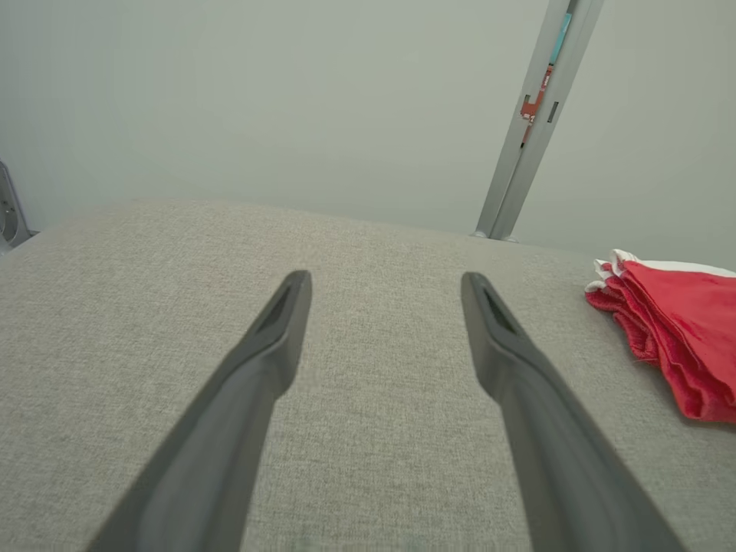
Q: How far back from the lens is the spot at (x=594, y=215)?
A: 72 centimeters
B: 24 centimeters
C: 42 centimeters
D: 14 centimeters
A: A
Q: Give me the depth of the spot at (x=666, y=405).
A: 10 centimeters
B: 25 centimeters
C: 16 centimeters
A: B
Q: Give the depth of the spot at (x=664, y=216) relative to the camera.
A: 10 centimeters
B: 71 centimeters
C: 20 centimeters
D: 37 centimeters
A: B
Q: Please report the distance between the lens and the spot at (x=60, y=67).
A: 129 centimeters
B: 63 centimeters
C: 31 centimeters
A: B
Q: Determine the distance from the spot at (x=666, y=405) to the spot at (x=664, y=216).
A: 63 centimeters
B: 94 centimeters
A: A
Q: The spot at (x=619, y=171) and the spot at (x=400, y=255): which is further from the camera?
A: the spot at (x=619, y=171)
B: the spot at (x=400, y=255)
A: A
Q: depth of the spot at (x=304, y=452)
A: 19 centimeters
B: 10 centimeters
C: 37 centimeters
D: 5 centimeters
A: A
